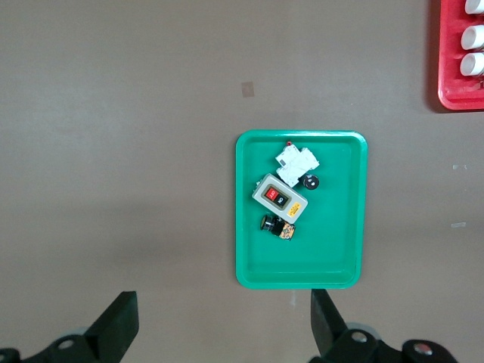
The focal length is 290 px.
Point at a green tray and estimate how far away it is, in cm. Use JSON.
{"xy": [321, 257], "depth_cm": 63.1}
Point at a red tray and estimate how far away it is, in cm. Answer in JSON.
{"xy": [461, 92], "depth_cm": 59.2}
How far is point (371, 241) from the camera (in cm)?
62.9
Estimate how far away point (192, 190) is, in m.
0.613
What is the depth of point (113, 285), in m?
0.637
